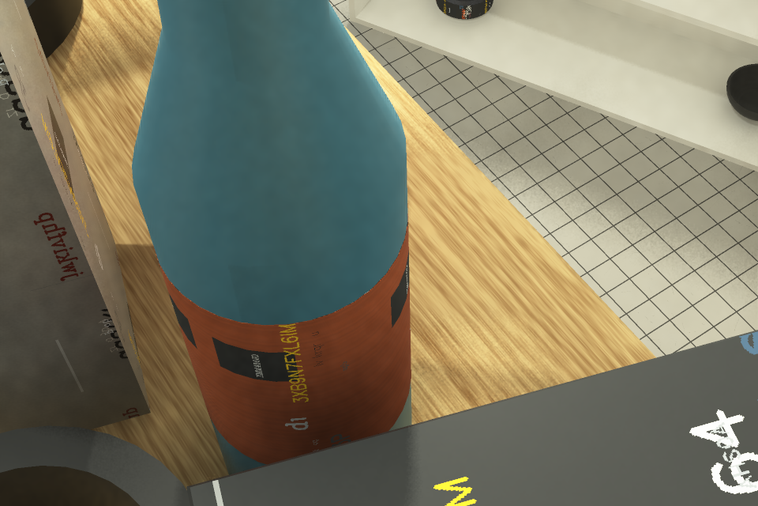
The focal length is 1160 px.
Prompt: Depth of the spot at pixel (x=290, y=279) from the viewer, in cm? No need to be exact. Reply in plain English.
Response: The spot at pixel (x=290, y=279) has a depth from the camera of 24 centimetres.

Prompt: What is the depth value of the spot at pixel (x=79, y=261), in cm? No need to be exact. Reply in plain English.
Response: From the lens, the spot at pixel (x=79, y=261) is about 30 centimetres away.

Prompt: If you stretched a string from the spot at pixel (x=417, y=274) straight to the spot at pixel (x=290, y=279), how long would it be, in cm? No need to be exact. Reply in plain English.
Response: In the real scene, the spot at pixel (x=417, y=274) and the spot at pixel (x=290, y=279) are separated by 16 centimetres, point to point.

